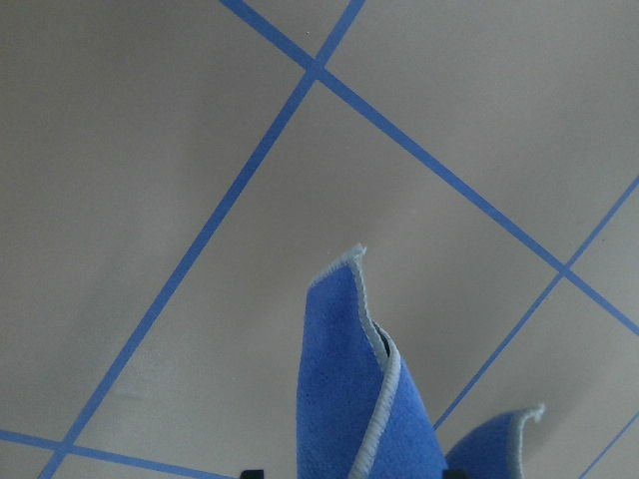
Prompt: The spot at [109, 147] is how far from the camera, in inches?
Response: roughly 12.9 inches

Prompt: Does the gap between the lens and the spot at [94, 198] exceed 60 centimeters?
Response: nope

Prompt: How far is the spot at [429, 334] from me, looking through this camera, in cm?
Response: roughly 51.9 centimeters

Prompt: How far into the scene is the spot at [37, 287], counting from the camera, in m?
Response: roughly 0.351 meters

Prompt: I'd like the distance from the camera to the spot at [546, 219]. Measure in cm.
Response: roughly 50.9 centimeters

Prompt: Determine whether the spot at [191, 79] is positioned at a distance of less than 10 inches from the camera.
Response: nope

